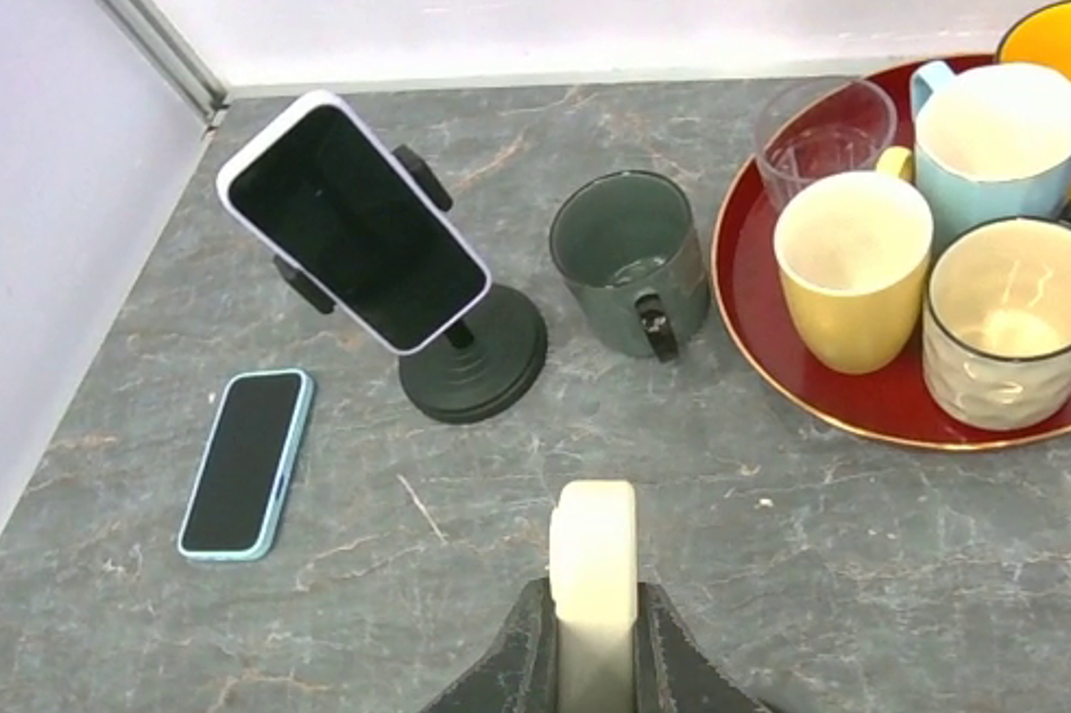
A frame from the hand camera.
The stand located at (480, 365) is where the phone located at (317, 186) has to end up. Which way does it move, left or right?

right

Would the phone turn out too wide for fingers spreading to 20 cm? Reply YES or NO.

NO

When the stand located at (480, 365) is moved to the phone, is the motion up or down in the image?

up

